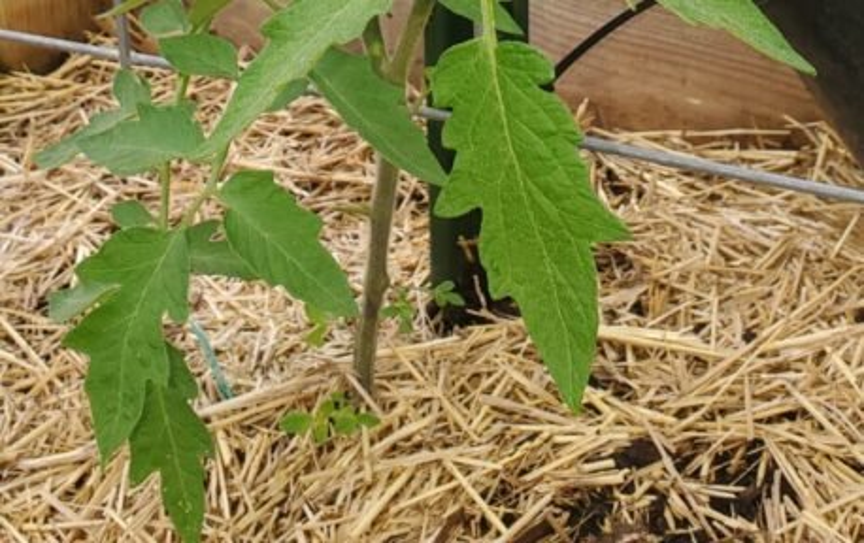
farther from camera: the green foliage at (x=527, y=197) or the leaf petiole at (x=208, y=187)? leaf petiole
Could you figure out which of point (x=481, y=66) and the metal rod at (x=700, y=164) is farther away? metal rod at (x=700, y=164)
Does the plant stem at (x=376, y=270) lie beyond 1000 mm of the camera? nope
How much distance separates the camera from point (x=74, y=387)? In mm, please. 952
